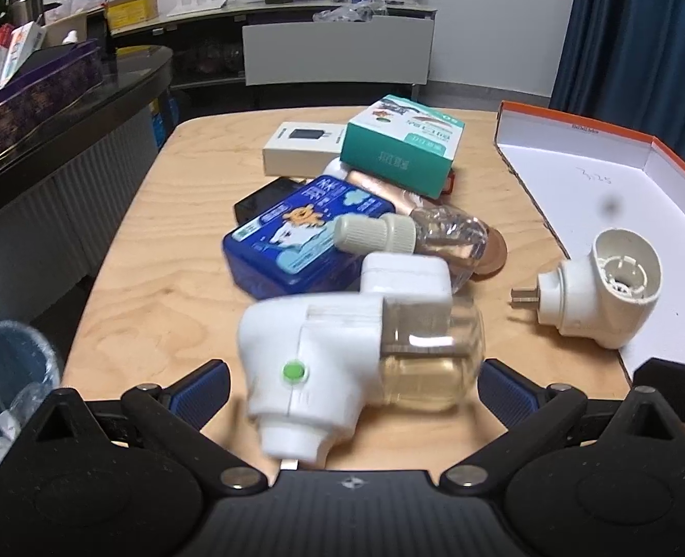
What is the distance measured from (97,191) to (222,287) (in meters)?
0.324

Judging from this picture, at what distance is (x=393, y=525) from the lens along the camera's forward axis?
48 millimetres

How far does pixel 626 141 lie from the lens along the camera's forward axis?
34.0cm

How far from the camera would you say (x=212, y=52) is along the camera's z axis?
116.3cm

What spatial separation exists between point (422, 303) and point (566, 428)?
0.273ft

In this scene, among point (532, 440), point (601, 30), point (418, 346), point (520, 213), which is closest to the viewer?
point (532, 440)

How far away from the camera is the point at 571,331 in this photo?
0.173m

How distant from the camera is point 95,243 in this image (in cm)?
42.2

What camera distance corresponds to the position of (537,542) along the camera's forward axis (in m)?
0.040

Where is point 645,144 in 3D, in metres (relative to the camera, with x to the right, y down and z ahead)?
(0.366, -0.163, 0.338)

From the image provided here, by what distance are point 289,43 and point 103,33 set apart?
26.17 inches

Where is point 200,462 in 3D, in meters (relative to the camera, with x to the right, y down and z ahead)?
(-0.027, 0.035, 0.064)

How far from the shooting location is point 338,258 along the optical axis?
0.609ft

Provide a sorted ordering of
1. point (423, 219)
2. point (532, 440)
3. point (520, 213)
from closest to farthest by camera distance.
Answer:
point (532, 440) → point (423, 219) → point (520, 213)

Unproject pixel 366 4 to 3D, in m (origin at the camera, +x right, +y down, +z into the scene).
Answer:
(0.070, -0.895, 1.025)

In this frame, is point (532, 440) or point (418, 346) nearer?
point (532, 440)

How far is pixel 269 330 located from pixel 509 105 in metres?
0.332

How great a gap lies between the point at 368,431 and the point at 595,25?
67.84 inches

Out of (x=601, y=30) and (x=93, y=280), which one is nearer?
(x=93, y=280)

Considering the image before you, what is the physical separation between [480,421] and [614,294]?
8.6 cm

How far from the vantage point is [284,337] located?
0.133 meters

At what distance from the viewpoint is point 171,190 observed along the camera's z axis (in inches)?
11.45

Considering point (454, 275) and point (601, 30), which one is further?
point (601, 30)
